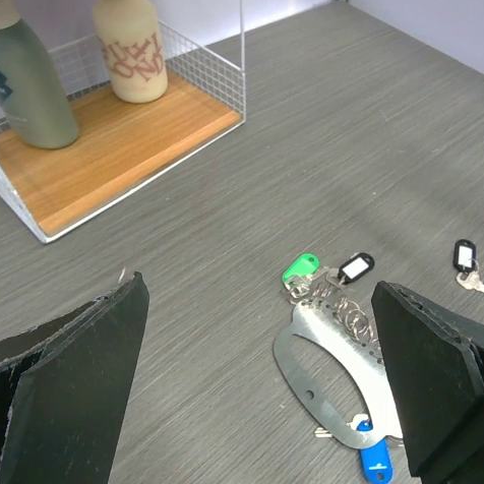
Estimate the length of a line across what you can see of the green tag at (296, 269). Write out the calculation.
Real span ≈ 4.5 cm
Opposite edges: (281, 277), (318, 259)
Span in pixels = √((318 − 281)² + (277 − 259)²) = 41 px
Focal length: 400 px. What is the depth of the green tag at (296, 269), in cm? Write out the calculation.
Depth = focal length × real span / span in pixels = 400 × 4.5 / 41 = 43.9 cm
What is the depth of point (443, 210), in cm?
47.9
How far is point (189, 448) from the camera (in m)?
0.312
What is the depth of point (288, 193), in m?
0.481
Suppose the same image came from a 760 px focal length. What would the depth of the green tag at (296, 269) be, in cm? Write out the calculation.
Depth = focal length × real span / span in pixels = 760 × 4.5 / 41 = 83.4 cm
